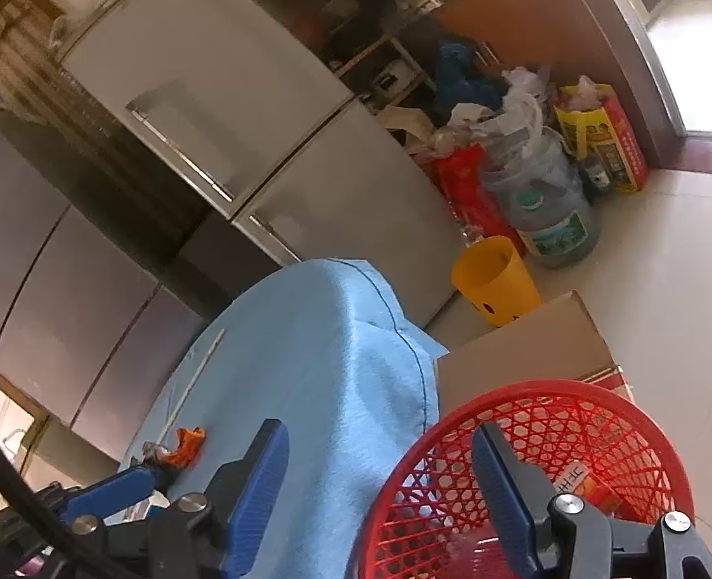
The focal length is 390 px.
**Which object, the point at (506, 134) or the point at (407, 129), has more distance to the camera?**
the point at (407, 129)

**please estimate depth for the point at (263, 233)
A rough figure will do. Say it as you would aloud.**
one hundred four centimetres

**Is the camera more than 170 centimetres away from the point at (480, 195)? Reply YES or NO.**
NO

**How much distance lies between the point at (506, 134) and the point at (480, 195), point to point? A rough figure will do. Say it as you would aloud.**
twenty-one centimetres

